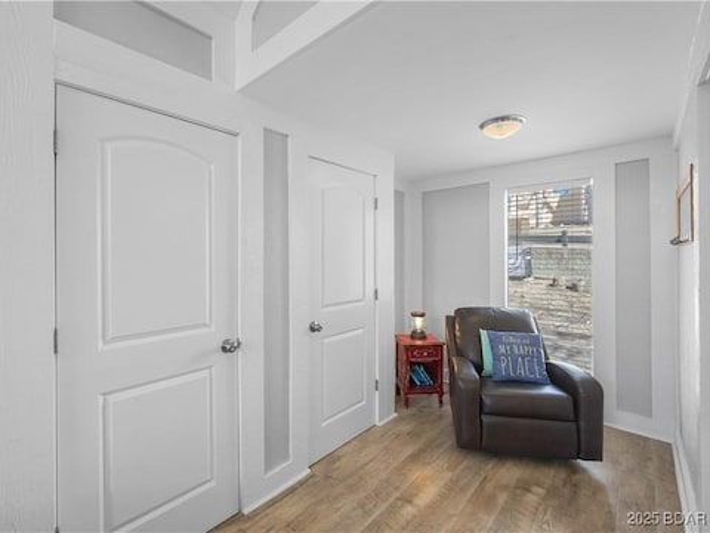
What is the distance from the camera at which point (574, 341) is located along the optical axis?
10.4ft

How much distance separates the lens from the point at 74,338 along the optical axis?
1254 millimetres

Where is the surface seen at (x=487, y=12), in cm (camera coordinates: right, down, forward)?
(46, -90, 127)

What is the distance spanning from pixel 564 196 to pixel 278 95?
2.61m

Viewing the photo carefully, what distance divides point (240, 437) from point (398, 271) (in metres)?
2.54

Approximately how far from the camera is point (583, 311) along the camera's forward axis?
10.2 feet

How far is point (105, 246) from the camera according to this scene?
52.4 inches

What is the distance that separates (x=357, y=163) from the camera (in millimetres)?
2597

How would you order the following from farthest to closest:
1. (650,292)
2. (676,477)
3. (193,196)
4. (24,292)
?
(650,292) > (676,477) > (193,196) > (24,292)

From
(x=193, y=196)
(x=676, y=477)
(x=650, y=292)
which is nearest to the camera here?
(x=193, y=196)

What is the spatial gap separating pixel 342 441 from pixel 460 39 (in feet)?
8.05

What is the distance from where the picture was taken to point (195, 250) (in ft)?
5.31

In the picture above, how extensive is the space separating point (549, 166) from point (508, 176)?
1.11 feet

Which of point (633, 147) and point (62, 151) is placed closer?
point (62, 151)

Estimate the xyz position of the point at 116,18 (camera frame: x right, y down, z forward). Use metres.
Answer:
(-0.99, -1.02, 1.37)

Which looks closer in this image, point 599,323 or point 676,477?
point 676,477

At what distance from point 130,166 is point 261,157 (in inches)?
26.3

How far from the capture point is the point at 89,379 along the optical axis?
1.29 m

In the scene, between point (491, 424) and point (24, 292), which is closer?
point (24, 292)

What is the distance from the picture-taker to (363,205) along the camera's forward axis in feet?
8.78

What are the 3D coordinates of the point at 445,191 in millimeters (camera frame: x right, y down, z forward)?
(953, -801, 3838)

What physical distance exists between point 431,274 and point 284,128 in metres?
2.47

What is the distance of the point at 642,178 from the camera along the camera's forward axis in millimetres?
2799
